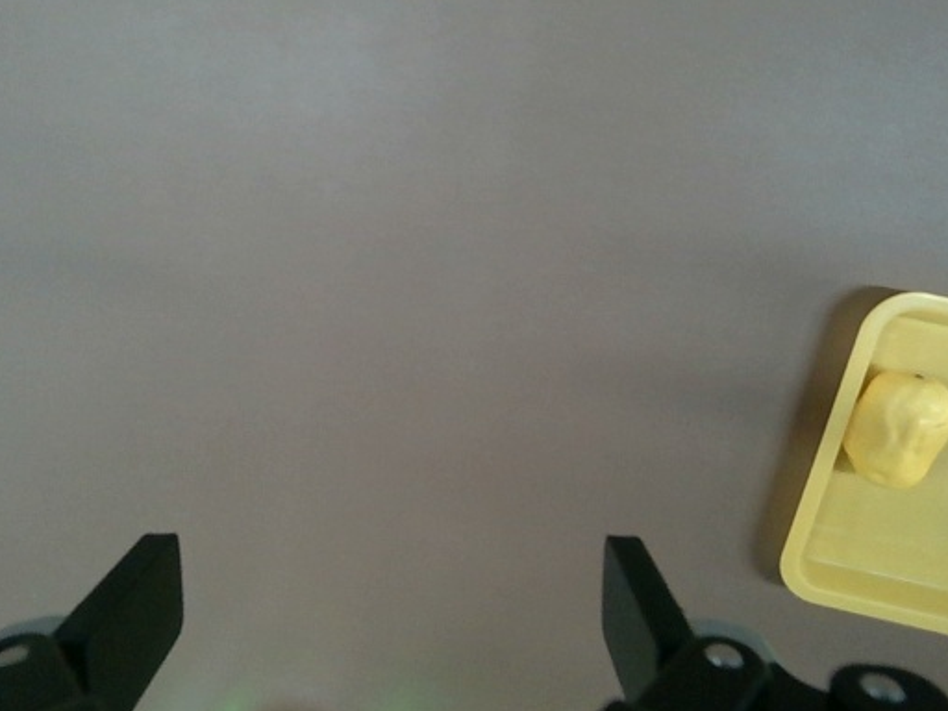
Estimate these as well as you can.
Would swinging the camera right bring the potato closer to the middle of the image?
Yes.

Which way does the potato travel if it's shoved outward, away from the photo's middle, left or right?
Right.

